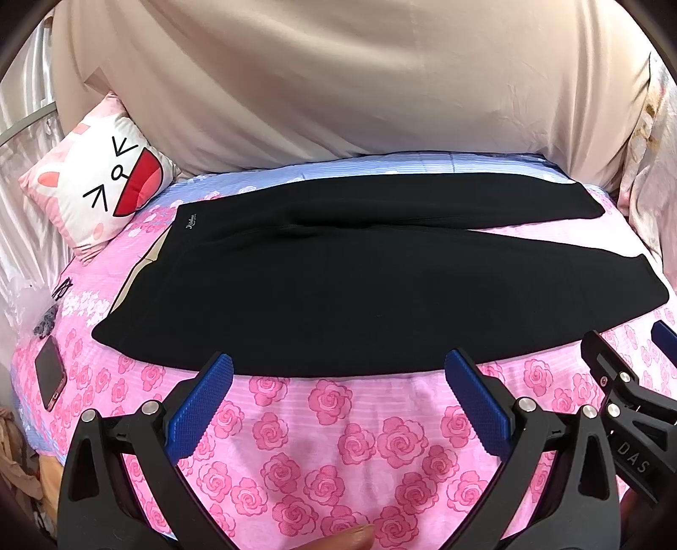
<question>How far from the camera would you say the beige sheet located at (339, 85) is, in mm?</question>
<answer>The beige sheet located at (339, 85) sits 350 millimeters from the camera.</answer>
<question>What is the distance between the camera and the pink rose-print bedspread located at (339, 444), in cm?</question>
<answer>From the viewpoint of this photo, the pink rose-print bedspread located at (339, 444) is 16.3 centimeters away.</answer>
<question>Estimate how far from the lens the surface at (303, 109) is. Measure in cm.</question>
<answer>The depth of the surface at (303, 109) is 40.9 centimeters.</answer>
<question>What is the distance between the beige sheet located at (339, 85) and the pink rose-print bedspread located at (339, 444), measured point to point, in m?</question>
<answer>The estimated distance from the pink rose-print bedspread located at (339, 444) to the beige sheet located at (339, 85) is 0.479 meters.</answer>
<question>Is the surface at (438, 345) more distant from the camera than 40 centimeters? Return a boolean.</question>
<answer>false</answer>
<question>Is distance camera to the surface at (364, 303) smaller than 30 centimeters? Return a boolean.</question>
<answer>true</answer>
